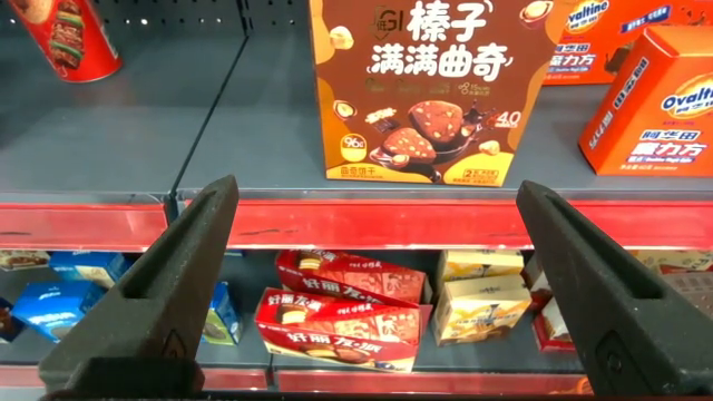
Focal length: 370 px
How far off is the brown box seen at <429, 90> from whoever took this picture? 21.8 cm.
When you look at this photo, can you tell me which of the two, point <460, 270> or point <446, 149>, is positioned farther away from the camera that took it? Point <460, 270>.
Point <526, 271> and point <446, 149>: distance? 43.4 cm.
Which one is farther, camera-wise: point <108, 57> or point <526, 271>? Point <526, 271>.
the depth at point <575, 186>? 27.6 cm.
